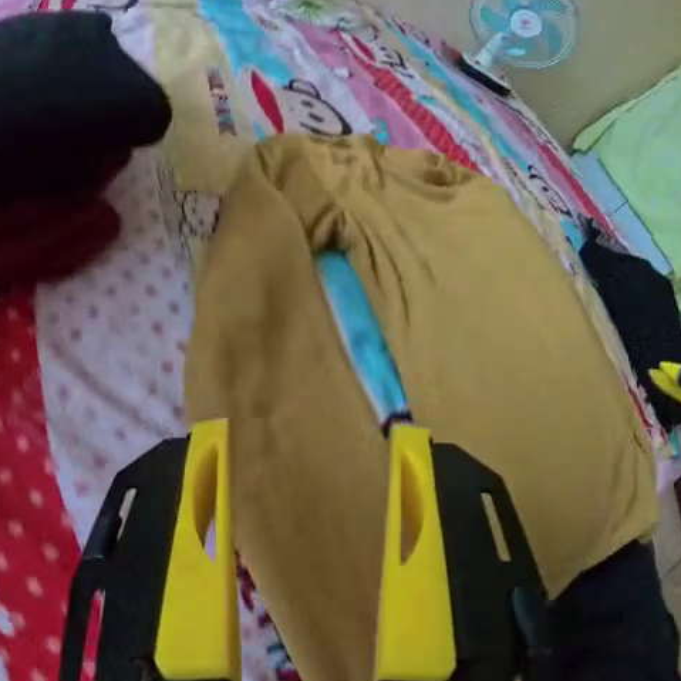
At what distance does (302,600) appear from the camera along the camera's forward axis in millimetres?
189

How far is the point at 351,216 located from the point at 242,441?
9.90 inches

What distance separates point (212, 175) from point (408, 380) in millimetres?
259

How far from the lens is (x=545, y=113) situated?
5.545 feet

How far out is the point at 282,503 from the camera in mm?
218

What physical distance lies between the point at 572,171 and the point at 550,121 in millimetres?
868

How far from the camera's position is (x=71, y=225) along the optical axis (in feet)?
0.746

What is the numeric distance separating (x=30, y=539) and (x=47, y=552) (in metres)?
0.011

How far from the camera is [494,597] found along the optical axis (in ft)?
0.213

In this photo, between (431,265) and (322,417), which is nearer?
(322,417)

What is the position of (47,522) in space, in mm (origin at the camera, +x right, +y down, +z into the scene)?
(-148, 84, 154)

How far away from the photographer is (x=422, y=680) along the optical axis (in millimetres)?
50

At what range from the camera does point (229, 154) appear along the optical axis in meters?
0.393

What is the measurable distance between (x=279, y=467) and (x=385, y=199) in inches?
12.54

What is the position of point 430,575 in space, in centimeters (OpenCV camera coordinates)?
(1.9, 4.5, 7.0)

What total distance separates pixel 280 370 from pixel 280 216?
5.85 inches

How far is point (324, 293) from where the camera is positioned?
1.099 ft

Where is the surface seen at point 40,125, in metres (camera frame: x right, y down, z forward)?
(-0.161, -0.131, 0.175)

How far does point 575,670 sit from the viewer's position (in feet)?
1.108

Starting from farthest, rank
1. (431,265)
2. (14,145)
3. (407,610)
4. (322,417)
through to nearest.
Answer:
(431,265)
(322,417)
(14,145)
(407,610)

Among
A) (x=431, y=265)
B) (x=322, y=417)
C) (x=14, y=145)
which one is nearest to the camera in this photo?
(x=14, y=145)

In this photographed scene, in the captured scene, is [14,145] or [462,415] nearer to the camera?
[14,145]
